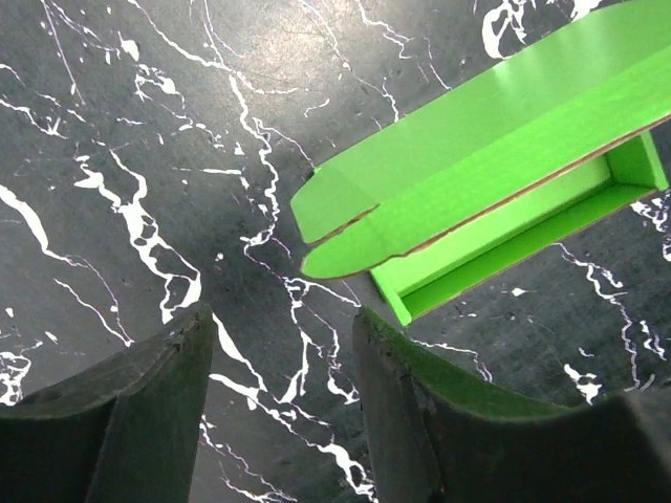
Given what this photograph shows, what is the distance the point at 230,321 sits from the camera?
22.7 cm

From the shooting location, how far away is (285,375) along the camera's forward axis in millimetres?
238

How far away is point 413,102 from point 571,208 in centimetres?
9.2

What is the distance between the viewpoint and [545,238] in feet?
0.728

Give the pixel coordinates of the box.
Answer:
(523, 116)

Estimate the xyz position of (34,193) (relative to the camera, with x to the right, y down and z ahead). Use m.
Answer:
(-0.143, -0.028, 0.200)

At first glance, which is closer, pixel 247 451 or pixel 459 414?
pixel 459 414

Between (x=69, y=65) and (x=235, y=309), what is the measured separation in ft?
0.445

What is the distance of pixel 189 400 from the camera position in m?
0.109

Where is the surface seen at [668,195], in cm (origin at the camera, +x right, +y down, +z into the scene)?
(16.1, -2.7, 23.7)

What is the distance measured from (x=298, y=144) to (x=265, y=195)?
0.028 meters

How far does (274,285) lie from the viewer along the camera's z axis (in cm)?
22.5

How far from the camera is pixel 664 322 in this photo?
0.834 feet

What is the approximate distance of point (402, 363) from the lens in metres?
0.093

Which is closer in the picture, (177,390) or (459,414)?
(459,414)

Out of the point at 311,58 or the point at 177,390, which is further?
the point at 311,58

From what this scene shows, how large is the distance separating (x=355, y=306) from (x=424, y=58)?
12.0cm

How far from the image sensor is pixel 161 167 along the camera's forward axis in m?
0.205
